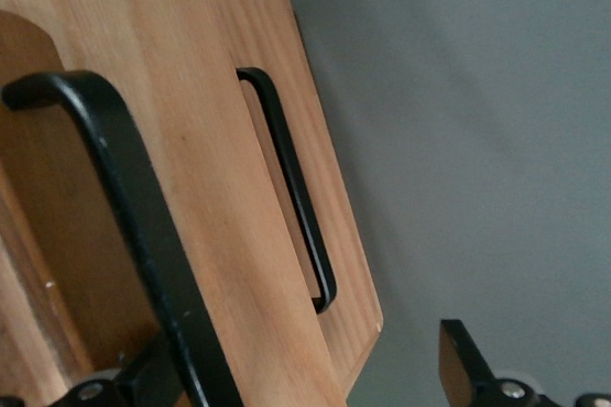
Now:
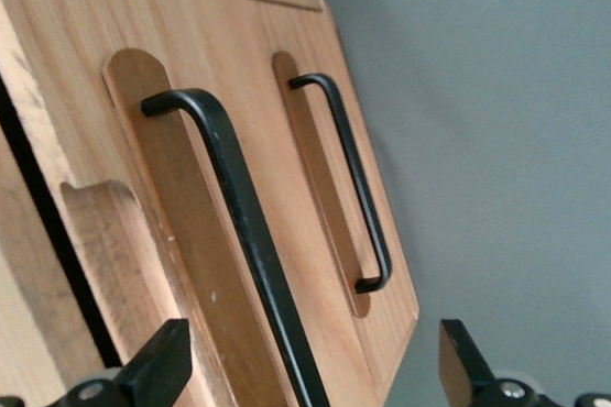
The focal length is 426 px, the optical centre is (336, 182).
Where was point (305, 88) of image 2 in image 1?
[241, 83]
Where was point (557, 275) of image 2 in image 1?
[530, 293]
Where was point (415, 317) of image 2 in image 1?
[378, 329]
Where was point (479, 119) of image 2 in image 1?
[449, 119]
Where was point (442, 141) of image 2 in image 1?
[408, 142]
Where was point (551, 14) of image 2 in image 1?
[530, 2]
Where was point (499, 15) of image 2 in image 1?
[472, 2]
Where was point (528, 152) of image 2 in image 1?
[502, 158]
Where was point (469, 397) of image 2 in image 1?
on the gripper
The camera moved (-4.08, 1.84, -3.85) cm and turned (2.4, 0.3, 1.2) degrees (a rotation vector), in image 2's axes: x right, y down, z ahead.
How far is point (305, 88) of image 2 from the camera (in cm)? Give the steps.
Same point in image 1: (241, 83)
Lens distortion: small
Without the rotation = (241, 83) rotated by (-2.4, -0.3, -1.2) degrees = (238, 104)
Disparity in x = 238 - 305 = -67 px
Pixels from centre = 238 - 336 = -98 px
Depth = (focal length × move right - pixels from centre × move ahead) / disparity = (426 × (-4.08) - (-98) × (-3.85)) / (-67) = (-1738.08 - 377.3) / (-67) = -2115.38 / (-67) = 31.6 cm
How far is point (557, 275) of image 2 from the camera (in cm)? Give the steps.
Same point in image 1: (530, 293)
Lens distortion: small
Without the rotation = (530, 293) rotated by (-2.4, -0.3, -1.2) degrees = (532, 308)
Disparity in y = 308 - 275 = 33 px
Pixels from centre = 308 - 182 = 126 px
Depth = (focal length × move down - pixels from centre × move ahead) / disparity = (426 × 1.84 - 126 × (-3.85)) / 33 = (783.84 - (-485.1)) / 33 = 1268.94 / 33 = 38.5 cm
